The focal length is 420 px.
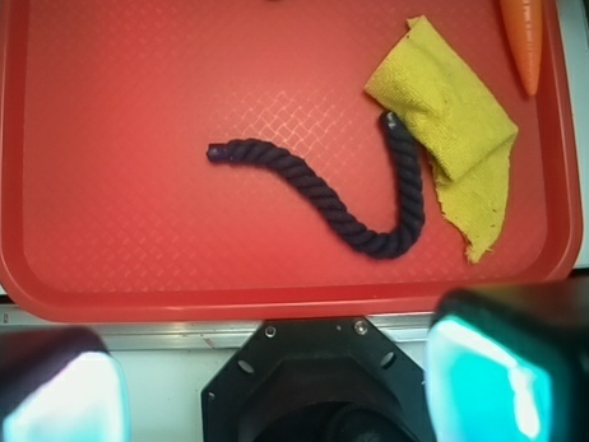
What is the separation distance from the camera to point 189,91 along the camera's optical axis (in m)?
0.291

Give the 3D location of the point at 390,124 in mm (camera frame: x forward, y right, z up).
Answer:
(279, 64, 64)

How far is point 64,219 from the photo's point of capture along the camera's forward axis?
0.927 ft

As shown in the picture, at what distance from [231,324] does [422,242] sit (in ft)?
0.464

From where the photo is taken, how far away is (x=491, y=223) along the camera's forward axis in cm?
28.7

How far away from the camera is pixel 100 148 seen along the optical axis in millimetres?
286

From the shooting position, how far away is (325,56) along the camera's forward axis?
0.295 meters

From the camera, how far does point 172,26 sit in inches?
11.54

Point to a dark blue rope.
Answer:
(408,190)

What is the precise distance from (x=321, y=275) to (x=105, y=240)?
15.1 centimetres

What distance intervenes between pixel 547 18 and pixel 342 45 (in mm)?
147

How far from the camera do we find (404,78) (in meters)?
0.263

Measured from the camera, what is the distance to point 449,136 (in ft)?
0.872

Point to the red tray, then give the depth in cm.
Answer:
[123,212], 28.5 cm

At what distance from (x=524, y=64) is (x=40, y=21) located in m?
0.353

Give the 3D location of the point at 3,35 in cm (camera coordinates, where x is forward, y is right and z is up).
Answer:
(27.6, -20.9, 13.3)

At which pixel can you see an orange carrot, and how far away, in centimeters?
(519,5), 28.0 centimeters

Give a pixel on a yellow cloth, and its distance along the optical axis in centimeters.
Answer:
[459, 121], 26.5 centimeters
